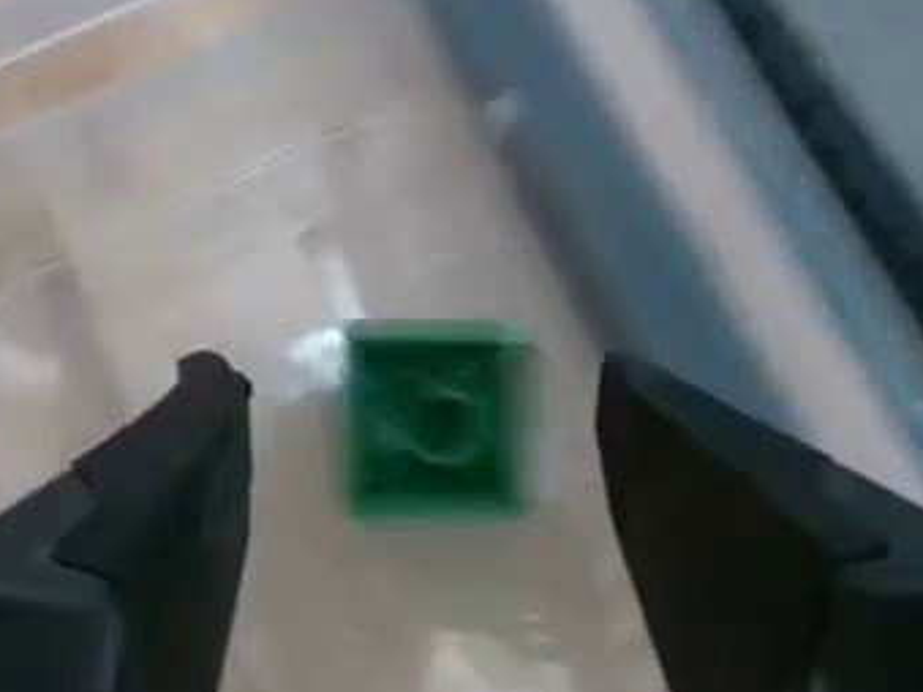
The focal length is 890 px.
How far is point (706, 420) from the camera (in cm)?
8.4
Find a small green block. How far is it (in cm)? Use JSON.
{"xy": [434, 415], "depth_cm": 15.6}
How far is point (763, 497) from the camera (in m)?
0.070
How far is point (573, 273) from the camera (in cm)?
18.2
